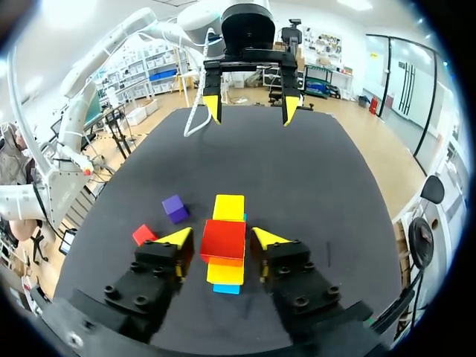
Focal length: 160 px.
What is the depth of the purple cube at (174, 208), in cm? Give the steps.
Physical span ≈ 4.3 cm
Opposite edges: (169, 197), (181, 221)
Span in pixels = √((181 − 169)² + (221 − 197)²) = 27 px
Distance from the camera = focal length × physical span / span in pixels = 160 × 4.3 / 27 = 25.5 cm
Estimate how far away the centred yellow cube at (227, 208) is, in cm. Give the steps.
Physical span ≈ 3.0 cm
Opposite edges: (214, 208), (244, 208)
Span in pixels = 244 − 214 = 30 px
Distance from the camera = focal length × physical span / span in pixels = 160 × 3.0 / 30 = 16.0 cm
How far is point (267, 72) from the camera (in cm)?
282.3
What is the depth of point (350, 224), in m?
0.202
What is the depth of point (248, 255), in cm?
19.8
